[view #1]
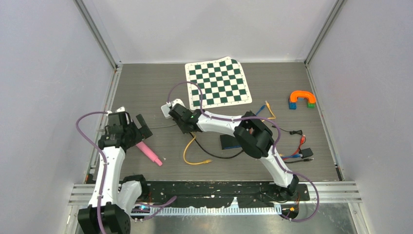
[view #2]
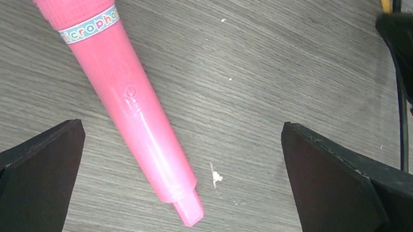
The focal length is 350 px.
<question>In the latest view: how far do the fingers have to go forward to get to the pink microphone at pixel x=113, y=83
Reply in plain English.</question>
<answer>The approach depth from the fingertips to the pink microphone at pixel x=113, y=83 is about 52mm.</answer>
